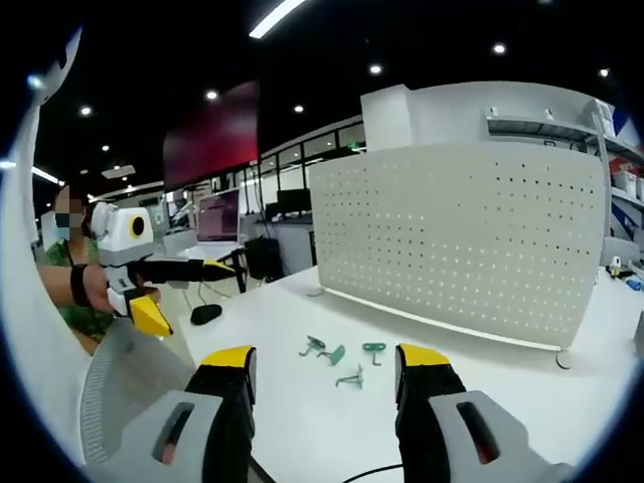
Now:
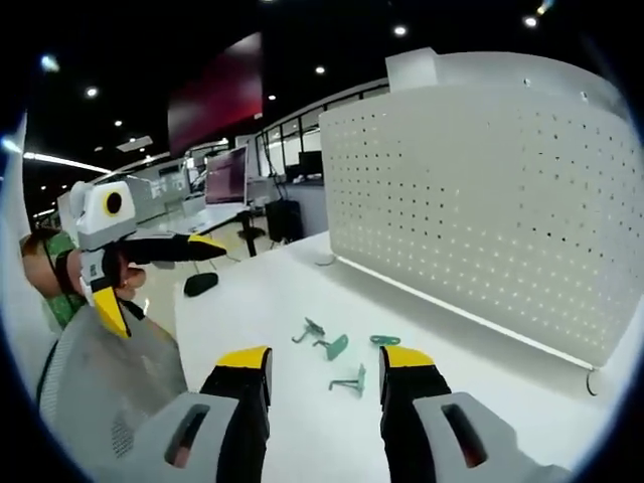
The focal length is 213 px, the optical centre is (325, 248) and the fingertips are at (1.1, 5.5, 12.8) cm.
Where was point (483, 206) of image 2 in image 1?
[453, 241]
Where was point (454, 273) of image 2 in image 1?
[435, 294]
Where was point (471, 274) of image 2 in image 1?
[449, 293]
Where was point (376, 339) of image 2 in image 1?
[368, 346]
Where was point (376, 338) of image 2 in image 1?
[367, 345]
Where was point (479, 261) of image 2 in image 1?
[454, 282]
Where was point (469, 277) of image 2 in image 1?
[447, 296]
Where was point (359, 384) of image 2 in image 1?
[359, 379]
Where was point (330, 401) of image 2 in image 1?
[338, 394]
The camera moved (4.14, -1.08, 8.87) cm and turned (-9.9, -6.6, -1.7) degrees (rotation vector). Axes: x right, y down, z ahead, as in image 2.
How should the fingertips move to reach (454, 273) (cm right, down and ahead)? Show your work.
Same point in image 1: (435, 294)
Lens distortion: too large to triangulate
Depth ≈ 30.6 cm
Right of the camera ≈ 21.3 cm
Down from the camera ≈ 4.0 cm
From the fingertips = (right, down, depth) - fingertips = (21.3, 4.0, 30.6) - (1.1, 5.5, 12.8) = (20.2, -1.5, 17.8) cm
If I closed now, would that point be between the fingertips? no
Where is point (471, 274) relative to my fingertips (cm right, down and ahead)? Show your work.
Same point in image 1: (449, 293)
Lens distortion: too large to triangulate
Depth ≈ 27.9 cm
Right of the camera ≈ 23.1 cm
Down from the camera ≈ 4.0 cm
From the fingertips = (right, down, depth) - fingertips = (23.1, 4.0, 27.9) - (1.1, 5.5, 12.8) = (22.0, -1.5, 15.1) cm
If I closed now, would that point be between the fingertips? no
